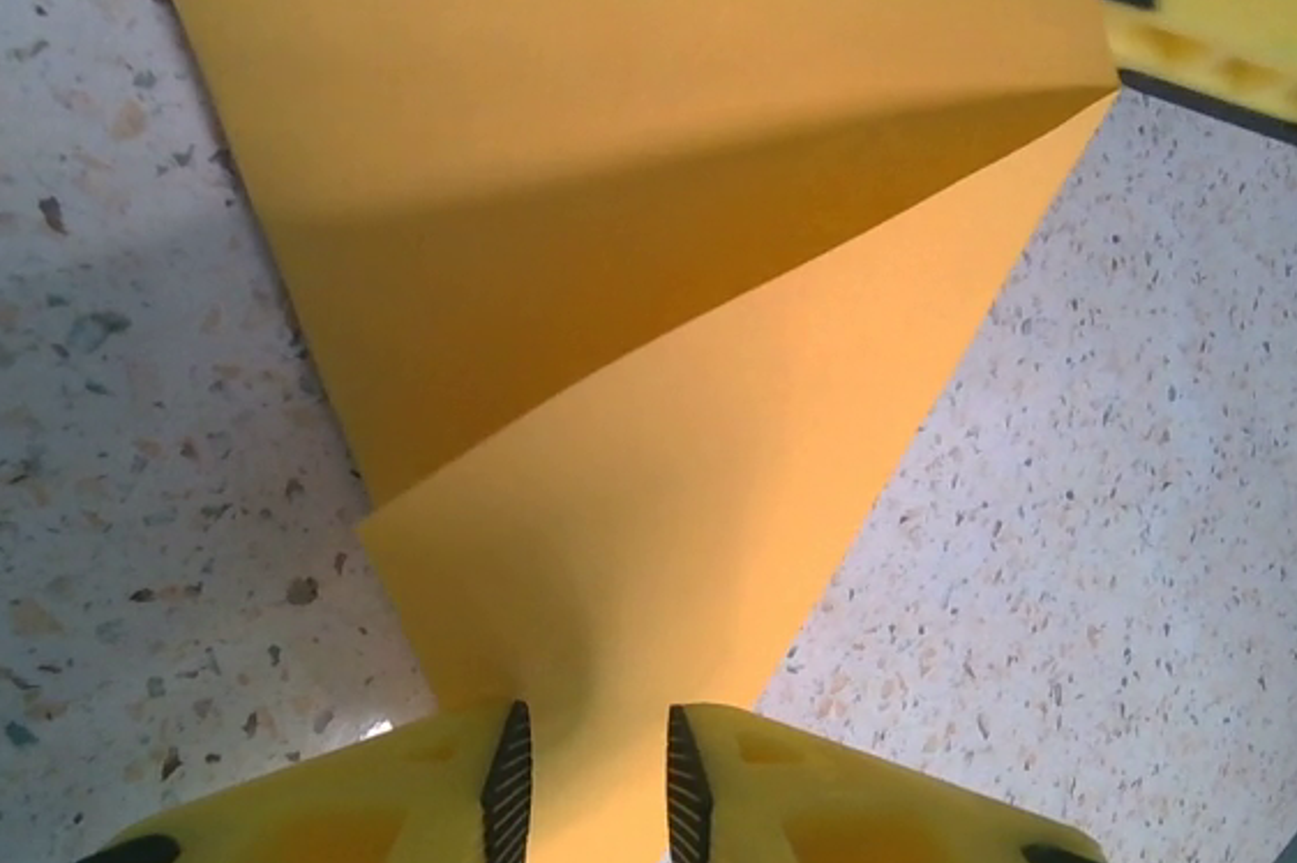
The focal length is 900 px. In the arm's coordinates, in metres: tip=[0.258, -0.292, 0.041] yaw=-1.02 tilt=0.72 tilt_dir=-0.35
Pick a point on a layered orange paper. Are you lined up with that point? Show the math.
Layered orange paper: at (656, 169)
Going straight down, the gripper lands at: (477, 671)
Offset right in the picture ≈ 0.021 m
Offset up in the picture ≈ 0.065 m
Picture right, in the arm's axes = (cos(yaw), sin(yaw)) = (cos(-1.02), sin(-1.02)) = (0.523, -0.852)
Picture up, in the arm's axes = (-sin(yaw), cos(yaw)) = (0.852, 0.523)
Move = offset right · picture right + offset up · picture up = 0.021 · (0.523, -0.852) + 0.065 · (0.852, 0.523) = (0.066, 0.016) m
Target = tip + move = (0.258, -0.292) + (0.066, 0.016) = (0.324, -0.276) m
Distance to move = √(0.066² + 0.016²) = 0.068 m
Lined up (within 0.02 m)? 0.068 ≥ 0.02, so no
